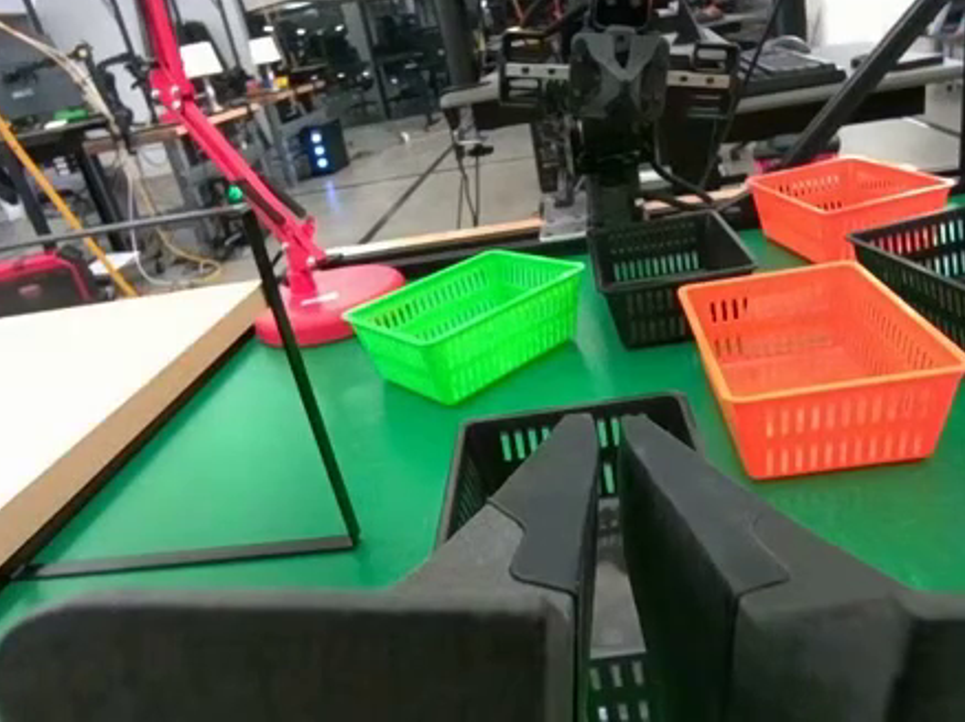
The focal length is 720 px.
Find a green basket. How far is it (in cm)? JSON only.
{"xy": [437, 344], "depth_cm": 48.0}
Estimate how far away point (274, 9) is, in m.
3.621
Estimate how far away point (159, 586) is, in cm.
38.1
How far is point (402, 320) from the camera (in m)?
0.579
